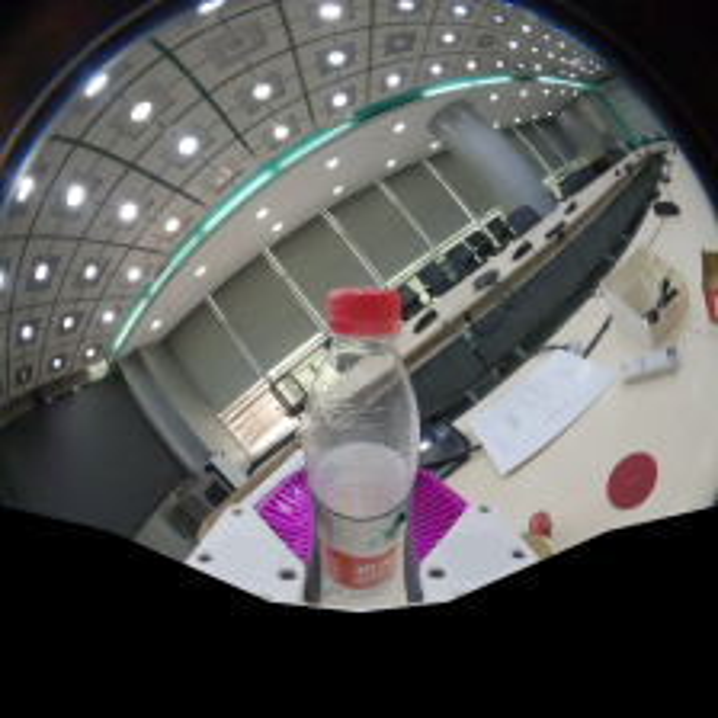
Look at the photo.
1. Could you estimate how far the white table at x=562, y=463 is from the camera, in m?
0.32
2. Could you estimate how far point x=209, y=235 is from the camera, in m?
2.90
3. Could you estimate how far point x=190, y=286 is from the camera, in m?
3.69
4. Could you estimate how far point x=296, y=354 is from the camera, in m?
5.00
